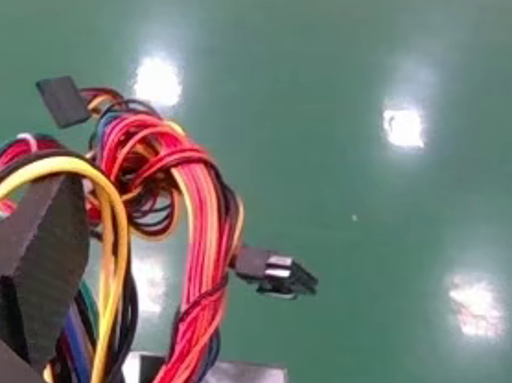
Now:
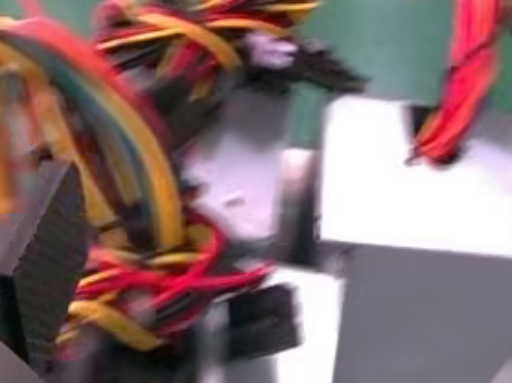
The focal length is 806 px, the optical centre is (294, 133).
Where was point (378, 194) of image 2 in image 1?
out of view
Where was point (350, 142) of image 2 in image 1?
out of view
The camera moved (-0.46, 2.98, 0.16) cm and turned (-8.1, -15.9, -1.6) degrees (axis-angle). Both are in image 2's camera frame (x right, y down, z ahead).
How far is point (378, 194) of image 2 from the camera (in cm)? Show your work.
Match in image 1: out of view, so can't triangulate
Estimated depth ≈ 26.1 cm
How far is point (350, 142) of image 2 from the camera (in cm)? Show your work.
Match in image 1: out of view, so can't triangulate
Estimated depth ≈ 27.5 cm
